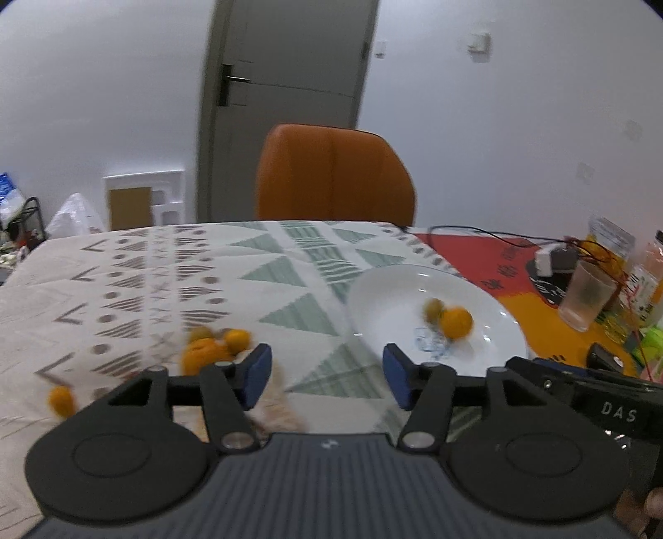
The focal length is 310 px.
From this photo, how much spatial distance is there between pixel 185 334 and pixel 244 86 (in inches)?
60.43

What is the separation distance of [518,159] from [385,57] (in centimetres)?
101.4

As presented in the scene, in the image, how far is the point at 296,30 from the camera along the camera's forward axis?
1256mm

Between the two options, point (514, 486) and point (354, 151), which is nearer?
point (514, 486)

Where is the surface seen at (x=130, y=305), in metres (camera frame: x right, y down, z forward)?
(-0.219, 0.032, 0.289)

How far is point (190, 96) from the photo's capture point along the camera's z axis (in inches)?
49.90

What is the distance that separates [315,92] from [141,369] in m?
1.694

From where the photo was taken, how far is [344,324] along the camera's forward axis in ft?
1.084

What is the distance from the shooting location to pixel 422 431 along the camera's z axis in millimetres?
62

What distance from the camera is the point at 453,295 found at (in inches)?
14.71

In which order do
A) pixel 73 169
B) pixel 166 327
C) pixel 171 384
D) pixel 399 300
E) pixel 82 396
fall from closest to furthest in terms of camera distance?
pixel 171 384, pixel 82 396, pixel 166 327, pixel 399 300, pixel 73 169

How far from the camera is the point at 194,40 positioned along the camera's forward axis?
1.100m

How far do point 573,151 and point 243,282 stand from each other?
90.4 cm

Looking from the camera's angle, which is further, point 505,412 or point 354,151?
point 354,151

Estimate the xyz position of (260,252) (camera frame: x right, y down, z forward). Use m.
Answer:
(-0.097, -0.035, 0.430)

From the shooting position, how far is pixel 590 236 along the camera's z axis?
1.875 ft

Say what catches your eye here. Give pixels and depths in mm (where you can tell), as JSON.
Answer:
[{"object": "small yellow-green fruit", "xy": [433, 309], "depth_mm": 340}, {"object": "orange chair", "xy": [336, 174], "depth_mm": 828}, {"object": "white plate", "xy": [385, 290], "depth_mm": 362}, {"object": "frosted glass", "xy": [586, 296]}]

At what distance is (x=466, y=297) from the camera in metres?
0.368
